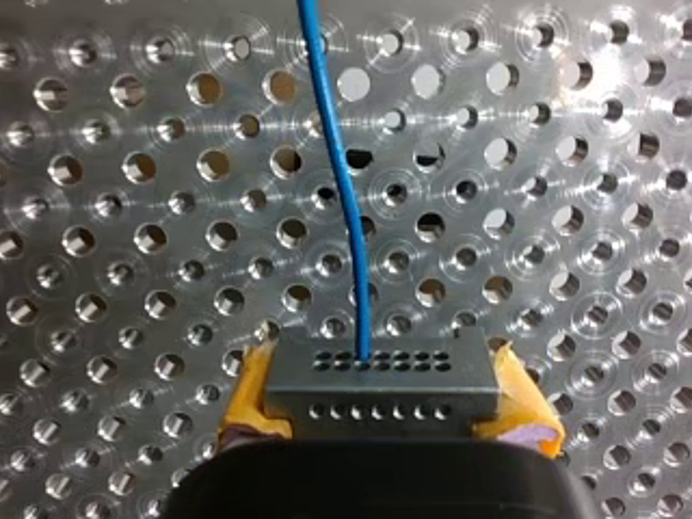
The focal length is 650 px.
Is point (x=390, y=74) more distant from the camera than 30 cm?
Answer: No
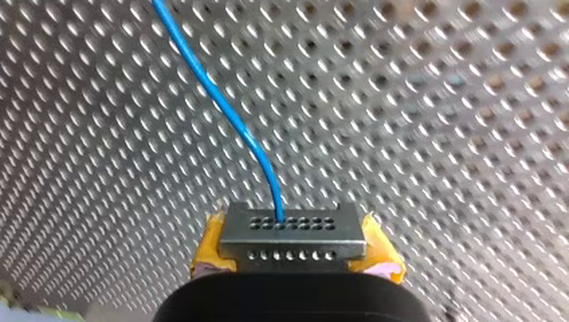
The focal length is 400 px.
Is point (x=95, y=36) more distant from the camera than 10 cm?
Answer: Yes
